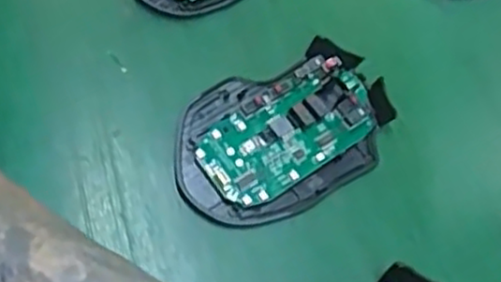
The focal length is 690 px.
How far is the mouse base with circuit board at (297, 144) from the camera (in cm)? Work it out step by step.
Opposite edges: (177, 188), (384, 87)
Real size ≈ 11.5 cm
Size in pixels = sqrt((384 - 177)^2 + (188 - 87)^2) = 230 px
Depth = focal length * real size / size in pixels = 690 * 11.5 / 230 = 34.5 cm
